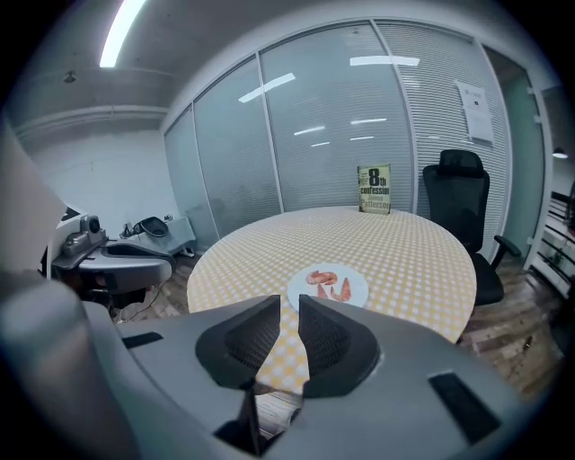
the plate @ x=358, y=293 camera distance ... 21 cm.
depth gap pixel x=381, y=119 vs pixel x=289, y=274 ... 36 cm.
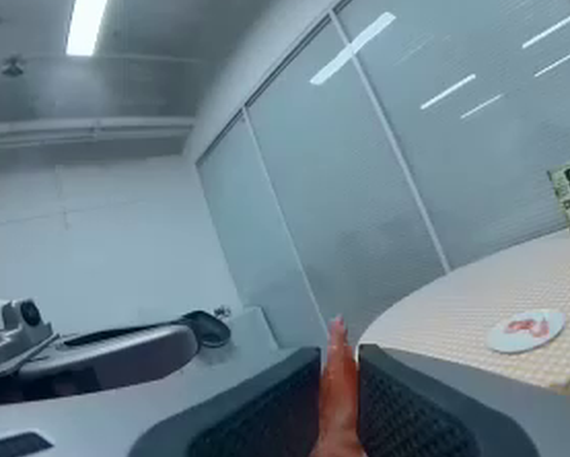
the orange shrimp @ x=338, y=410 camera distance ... 10 cm.
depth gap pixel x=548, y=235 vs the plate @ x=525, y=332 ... 50 cm.
